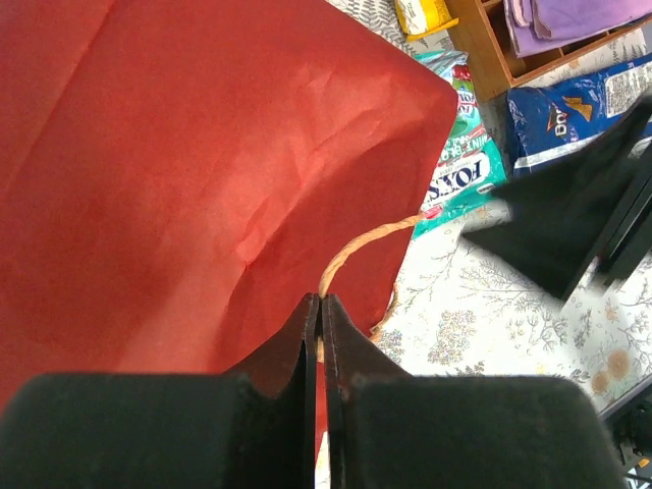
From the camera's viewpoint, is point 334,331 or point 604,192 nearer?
point 334,331

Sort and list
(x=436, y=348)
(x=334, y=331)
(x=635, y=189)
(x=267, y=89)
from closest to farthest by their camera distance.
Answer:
(x=334, y=331) < (x=635, y=189) < (x=267, y=89) < (x=436, y=348)

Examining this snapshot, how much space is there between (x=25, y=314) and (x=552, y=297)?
0.304 m

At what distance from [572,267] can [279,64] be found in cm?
21.5

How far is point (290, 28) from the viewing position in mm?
240

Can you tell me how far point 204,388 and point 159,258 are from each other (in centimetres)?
20.4

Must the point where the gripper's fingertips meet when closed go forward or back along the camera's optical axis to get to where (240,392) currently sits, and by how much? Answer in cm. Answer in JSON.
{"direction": "back", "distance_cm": 11.3}

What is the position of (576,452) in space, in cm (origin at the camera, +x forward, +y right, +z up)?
(3.0, 1.9, -1.6)

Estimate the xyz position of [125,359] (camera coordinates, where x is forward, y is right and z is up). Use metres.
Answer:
(0.216, -0.111, -0.060)

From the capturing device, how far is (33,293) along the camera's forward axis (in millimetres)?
203

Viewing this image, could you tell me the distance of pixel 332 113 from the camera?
241mm

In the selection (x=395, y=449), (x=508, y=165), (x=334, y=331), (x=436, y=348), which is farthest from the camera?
(x=508, y=165)

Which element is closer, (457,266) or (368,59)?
(368,59)

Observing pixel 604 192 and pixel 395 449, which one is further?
pixel 604 192

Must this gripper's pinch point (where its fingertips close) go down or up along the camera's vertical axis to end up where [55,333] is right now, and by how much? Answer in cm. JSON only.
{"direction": "down", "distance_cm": 2.5}

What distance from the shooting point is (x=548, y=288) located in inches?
9.98

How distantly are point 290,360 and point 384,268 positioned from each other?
0.135m

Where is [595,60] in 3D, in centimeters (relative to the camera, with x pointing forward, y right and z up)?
(52.1, 35.6, 25.2)

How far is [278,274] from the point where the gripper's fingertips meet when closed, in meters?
0.088

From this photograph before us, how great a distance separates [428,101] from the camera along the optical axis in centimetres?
24.5

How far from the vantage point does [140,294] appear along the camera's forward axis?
217mm

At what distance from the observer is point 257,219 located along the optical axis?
23.4 cm

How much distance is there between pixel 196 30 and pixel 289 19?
0.186 feet

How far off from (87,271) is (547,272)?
27.3cm

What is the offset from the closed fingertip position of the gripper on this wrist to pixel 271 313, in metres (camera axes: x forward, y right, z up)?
(0.083, -0.029, -0.018)

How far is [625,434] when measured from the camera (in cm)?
50.2

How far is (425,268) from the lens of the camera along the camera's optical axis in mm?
423
